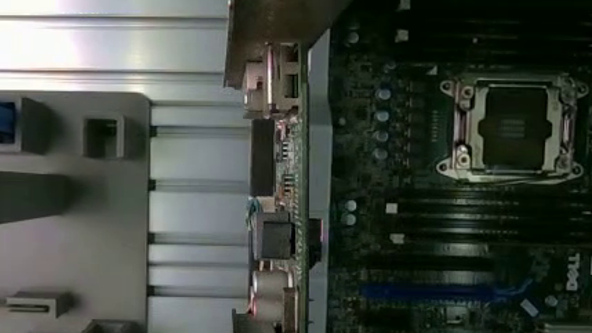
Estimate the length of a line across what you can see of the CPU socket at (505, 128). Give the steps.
Actual size ≈ 8.4 cm
Endpoints: (452, 127), (574, 130)
Apparent size = sqrt((574 - 452)^2 + (130 - 127)^2) = 122 px
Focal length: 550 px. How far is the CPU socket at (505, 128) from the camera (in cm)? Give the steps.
Distance = focal length * actual size / apparent size = 550 * 8.4 / 122 = 37.9 cm
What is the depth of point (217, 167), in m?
0.401
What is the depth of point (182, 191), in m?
0.403
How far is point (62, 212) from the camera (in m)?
0.403
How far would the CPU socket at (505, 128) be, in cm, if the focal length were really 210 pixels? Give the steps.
Distance = focal length * actual size / apparent size = 210 * 8.4 / 122 = 14.5 cm
